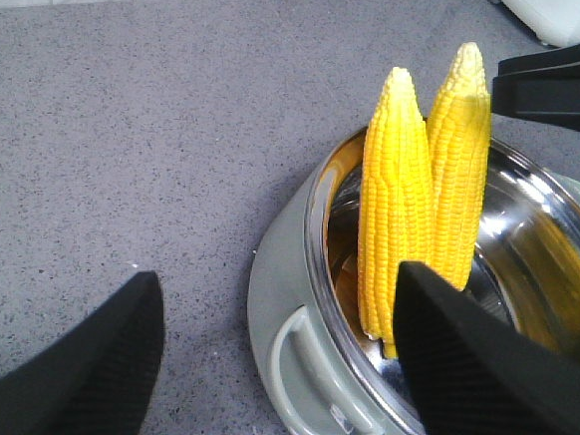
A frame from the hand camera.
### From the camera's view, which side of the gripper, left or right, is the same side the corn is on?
right

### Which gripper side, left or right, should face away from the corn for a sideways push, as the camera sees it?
left

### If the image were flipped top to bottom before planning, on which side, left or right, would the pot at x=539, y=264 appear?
right

